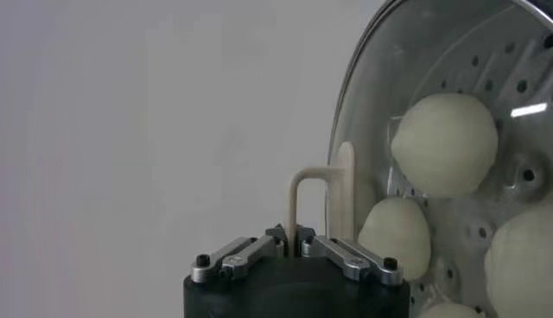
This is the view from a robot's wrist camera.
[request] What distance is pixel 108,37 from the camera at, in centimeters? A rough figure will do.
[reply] approx. 49 cm
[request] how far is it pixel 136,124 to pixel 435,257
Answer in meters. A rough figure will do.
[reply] approx. 0.47 m
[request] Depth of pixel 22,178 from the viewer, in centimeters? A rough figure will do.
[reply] approx. 47 cm
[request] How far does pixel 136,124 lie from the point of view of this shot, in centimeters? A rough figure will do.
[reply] approx. 49 cm
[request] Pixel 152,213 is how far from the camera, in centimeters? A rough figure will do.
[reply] approx. 49 cm
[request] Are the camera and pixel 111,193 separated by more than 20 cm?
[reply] yes
